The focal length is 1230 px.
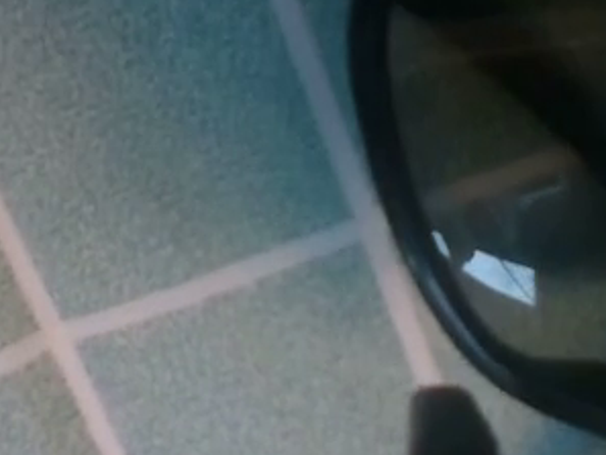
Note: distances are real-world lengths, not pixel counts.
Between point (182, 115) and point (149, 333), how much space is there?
0.029 metres

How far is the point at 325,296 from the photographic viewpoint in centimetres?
15.6

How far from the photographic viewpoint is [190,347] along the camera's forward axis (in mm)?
159

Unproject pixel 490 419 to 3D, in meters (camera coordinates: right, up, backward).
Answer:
(0.015, -0.016, -0.100)

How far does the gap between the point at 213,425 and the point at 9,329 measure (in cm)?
2.9

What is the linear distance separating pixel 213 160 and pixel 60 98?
2.0cm

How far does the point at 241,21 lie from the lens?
14.5cm

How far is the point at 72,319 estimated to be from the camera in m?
0.158

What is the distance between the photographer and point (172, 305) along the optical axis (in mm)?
157

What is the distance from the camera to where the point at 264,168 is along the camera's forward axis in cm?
15.1

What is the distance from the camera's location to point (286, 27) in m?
0.145

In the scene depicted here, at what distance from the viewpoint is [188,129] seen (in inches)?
5.90

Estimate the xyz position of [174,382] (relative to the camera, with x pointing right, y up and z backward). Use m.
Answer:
(-0.017, -0.020, -0.160)

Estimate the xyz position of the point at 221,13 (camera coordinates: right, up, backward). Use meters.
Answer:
(-0.010, 0.025, -0.145)

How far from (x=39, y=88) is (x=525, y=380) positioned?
6.7 centimetres

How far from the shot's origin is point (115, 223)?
0.505 ft
